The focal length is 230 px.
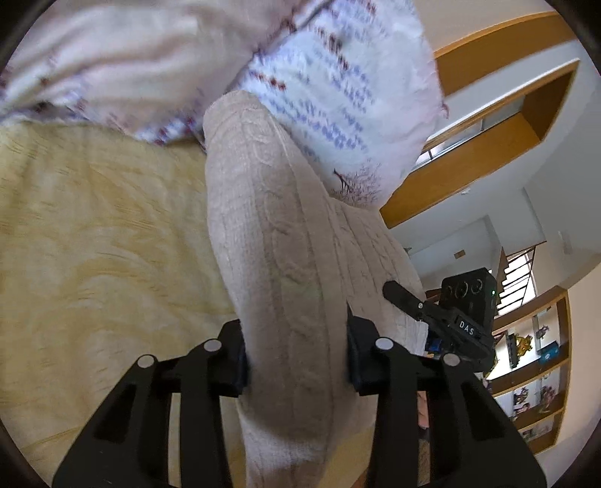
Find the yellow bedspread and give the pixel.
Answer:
[94, 225]

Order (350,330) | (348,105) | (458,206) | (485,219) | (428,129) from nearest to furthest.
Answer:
(350,330) < (348,105) < (428,129) < (458,206) < (485,219)

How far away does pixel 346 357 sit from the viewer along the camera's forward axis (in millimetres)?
86

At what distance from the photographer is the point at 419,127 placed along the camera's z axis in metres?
0.327

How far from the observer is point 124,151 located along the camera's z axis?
0.140 m

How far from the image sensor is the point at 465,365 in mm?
62

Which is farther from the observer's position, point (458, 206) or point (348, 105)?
point (458, 206)

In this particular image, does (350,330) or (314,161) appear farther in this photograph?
(314,161)

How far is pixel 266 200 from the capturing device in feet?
0.327

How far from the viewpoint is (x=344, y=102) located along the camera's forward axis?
0.737ft

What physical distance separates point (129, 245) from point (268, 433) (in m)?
0.140

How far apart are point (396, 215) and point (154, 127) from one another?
1750mm

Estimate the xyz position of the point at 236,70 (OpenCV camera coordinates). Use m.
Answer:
(-0.062, -0.172, 0.173)

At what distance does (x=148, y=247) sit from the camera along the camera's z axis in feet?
0.451

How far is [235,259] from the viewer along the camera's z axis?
96mm

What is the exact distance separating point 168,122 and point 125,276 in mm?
138

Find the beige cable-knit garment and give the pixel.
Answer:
(285, 262)

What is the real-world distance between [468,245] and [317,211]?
5.281m

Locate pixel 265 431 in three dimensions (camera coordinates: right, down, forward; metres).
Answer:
(-0.014, 0.078, 0.073)
